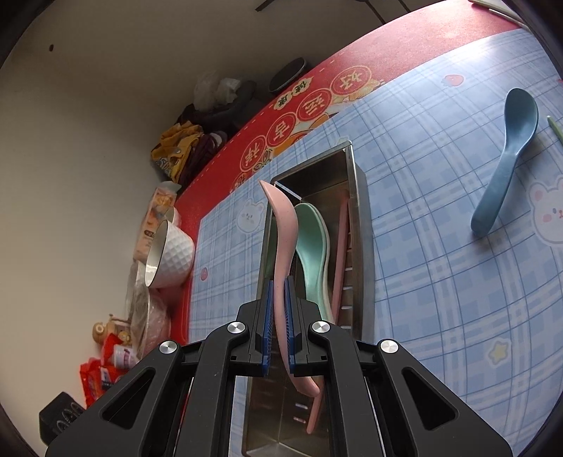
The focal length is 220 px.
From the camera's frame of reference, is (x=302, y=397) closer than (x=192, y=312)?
Yes

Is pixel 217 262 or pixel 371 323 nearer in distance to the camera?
pixel 371 323

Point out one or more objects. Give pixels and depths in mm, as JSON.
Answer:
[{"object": "long perforated steel tray", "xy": [359, 197], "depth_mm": 144}, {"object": "mint-green spoon", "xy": [311, 246], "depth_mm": 183}]

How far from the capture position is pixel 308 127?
0.283m

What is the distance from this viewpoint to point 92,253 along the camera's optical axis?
1.782 ft

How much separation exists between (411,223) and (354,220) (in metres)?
0.051

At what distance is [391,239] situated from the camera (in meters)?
0.152

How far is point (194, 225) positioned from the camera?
47.8 centimetres

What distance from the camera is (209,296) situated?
0.322m

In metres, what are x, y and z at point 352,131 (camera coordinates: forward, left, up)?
(0.218, -0.085, 0.117)

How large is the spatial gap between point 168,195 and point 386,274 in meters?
0.744

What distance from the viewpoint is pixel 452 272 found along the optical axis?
0.109 metres

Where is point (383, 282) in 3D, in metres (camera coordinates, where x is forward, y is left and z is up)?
(0.146, -0.078, -0.036)

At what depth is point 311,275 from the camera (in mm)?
171

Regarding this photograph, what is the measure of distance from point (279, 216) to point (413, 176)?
120mm

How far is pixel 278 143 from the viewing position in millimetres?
327

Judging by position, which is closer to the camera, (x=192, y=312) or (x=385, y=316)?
(x=385, y=316)

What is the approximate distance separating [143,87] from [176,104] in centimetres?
24.3
